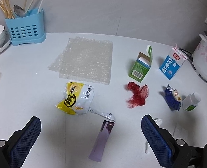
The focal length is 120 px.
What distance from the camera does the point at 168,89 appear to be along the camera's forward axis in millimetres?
352

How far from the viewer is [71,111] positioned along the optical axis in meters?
0.284

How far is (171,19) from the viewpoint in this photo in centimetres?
48.8

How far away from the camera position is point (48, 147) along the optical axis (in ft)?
0.751

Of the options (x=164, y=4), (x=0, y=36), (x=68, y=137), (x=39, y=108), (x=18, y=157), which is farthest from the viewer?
(x=164, y=4)

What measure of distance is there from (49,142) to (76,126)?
2.96 inches

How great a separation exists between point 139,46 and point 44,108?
0.468m

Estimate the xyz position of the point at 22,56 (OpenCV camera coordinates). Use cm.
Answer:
(-29.7, -10.4, 37.9)

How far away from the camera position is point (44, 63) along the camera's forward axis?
0.375 metres

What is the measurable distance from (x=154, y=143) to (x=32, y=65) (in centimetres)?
40.8

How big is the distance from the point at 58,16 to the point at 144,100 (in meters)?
0.456

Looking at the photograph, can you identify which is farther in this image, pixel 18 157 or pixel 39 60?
pixel 39 60

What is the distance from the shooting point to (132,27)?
52.4 centimetres

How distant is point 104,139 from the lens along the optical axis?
0.879 feet

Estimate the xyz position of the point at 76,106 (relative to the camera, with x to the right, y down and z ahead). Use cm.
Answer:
(-6.4, 5.5, 29.2)

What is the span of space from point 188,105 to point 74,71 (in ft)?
1.291

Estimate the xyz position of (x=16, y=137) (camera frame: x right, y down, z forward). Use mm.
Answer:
(-58, 38, 64)

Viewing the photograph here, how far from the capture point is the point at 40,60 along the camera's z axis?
1.246 feet

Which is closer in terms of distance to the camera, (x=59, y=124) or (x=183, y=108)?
(x=59, y=124)

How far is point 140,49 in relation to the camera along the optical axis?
52.3cm

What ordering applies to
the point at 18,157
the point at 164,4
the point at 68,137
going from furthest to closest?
1. the point at 164,4
2. the point at 68,137
3. the point at 18,157

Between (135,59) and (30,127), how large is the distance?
45.4cm

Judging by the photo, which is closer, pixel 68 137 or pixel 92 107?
pixel 68 137
